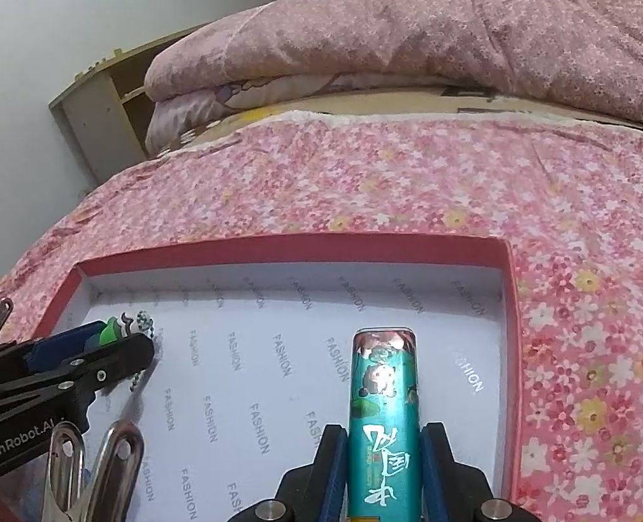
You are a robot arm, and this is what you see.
Give me the depth of the pink floral bedsheet at pixel 641,303.
Answer: 13.0 cm
Estimate the camera's range to the spot at pixel 454,488.
Answer: 7.4 cm
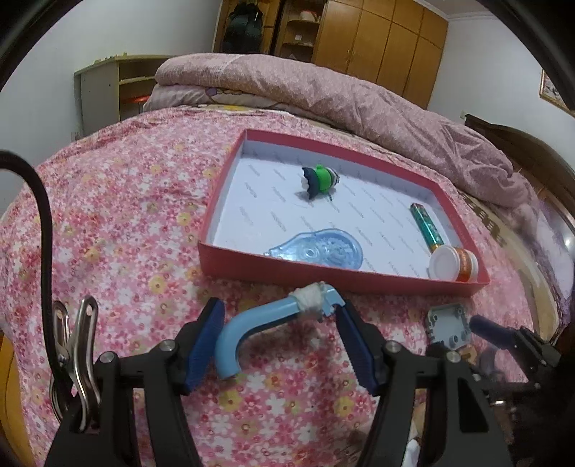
Give me the depth of the floral bedspread at pixel 118,230.
Answer: 15.0 cm
Estimate the camera's range to the grey plate at pixel 449,328.
Answer: 14.3 cm
